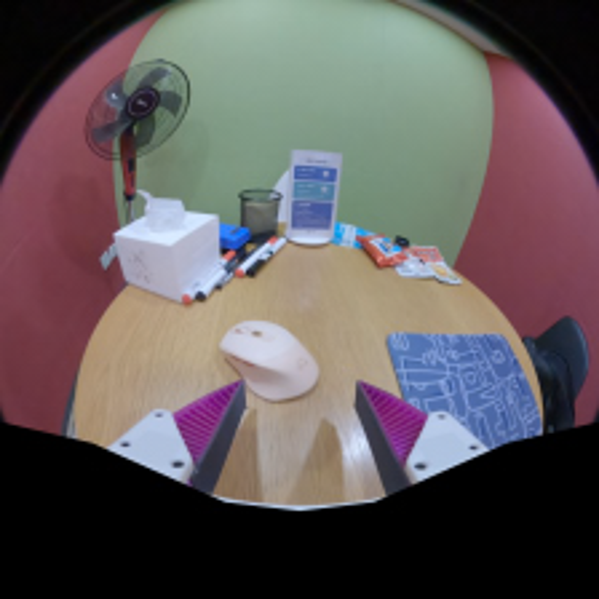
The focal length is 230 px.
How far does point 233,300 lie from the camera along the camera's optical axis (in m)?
0.329

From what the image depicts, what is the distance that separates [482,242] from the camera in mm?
1226

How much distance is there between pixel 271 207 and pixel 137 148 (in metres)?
0.696

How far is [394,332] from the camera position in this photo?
12.19 inches

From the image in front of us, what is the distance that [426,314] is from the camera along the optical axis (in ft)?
1.175

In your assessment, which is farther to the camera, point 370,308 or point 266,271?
point 266,271

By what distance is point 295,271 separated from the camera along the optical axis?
40.9 cm

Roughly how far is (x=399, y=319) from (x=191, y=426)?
324 millimetres

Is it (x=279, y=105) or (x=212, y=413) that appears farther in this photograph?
(x=279, y=105)

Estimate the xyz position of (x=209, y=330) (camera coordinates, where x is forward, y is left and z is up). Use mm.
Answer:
(280, 114, -40)

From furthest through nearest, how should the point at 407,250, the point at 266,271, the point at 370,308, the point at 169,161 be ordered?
the point at 169,161 > the point at 407,250 > the point at 266,271 > the point at 370,308

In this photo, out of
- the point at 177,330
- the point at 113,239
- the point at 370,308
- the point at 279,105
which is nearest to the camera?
the point at 177,330

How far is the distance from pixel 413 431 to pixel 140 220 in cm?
43.8

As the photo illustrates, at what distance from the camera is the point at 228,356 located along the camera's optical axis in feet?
0.762

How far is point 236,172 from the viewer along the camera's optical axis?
3.497 feet

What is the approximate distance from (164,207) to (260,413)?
0.284 m

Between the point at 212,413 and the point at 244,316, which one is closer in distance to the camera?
the point at 212,413

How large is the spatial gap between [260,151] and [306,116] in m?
0.299

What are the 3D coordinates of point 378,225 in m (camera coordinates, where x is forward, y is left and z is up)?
(1.341, -0.483, 0.449)

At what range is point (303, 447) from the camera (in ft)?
0.596

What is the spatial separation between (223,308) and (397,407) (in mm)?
262

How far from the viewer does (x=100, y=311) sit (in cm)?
102.4

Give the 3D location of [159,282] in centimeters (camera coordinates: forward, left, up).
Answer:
(29.7, 20.5, 2.4)
